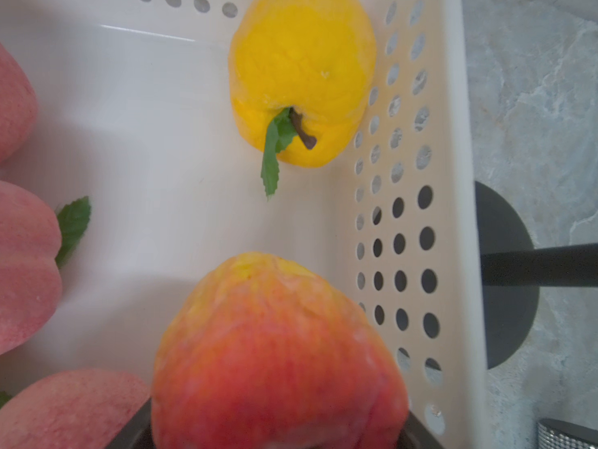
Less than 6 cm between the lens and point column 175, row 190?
No
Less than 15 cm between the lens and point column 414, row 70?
Yes
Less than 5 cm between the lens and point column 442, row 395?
No
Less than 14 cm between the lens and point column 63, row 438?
Yes
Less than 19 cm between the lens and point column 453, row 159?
Yes
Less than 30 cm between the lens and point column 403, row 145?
Yes
